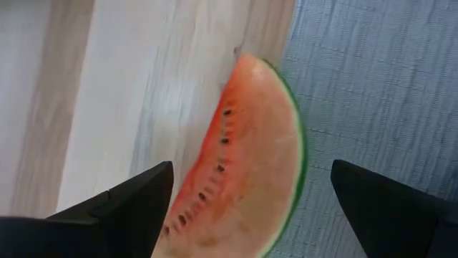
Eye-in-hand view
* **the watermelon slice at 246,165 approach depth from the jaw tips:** 16 millimeters
